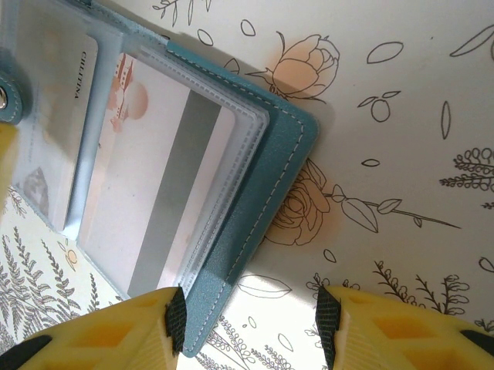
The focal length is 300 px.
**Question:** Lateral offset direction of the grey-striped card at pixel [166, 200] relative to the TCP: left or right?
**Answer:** From what I can see, left.

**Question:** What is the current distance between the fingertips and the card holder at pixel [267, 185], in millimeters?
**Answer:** The card holder at pixel [267, 185] is 36 millimeters away.

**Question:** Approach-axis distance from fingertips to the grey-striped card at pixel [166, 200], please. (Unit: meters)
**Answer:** 0.021 meters in the pointing direction.

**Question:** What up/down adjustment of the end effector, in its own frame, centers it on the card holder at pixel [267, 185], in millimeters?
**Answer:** For the arm to point straight at the card holder at pixel [267, 185], its up/down shift in the tool frame is 34 millimeters up.

